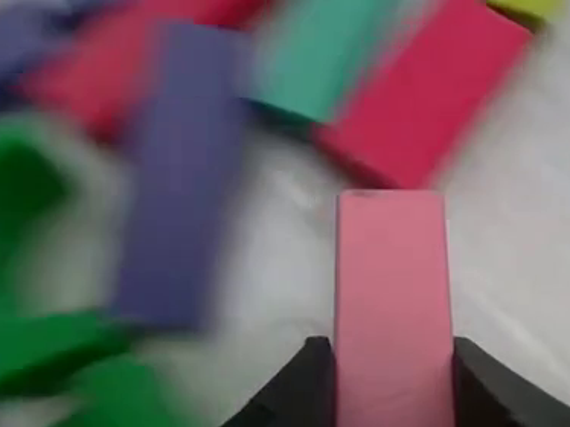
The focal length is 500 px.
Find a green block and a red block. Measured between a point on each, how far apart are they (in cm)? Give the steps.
Green block: pixel (328, 38), depth ~ 13.8 cm
Red block: pixel (406, 116), depth ~ 13.1 cm
Gap across the image ~ 3.2 cm
Depth gap = 13.8 - 13.1 = 0.7 cm
Straight-line distance = sqrt(gap across the image**2 + depth gap**2) = sqrt(3.2**2 + 0.7**2) = 3.3 cm
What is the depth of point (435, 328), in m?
0.094
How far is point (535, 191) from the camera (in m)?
0.142
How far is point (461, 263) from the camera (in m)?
0.137
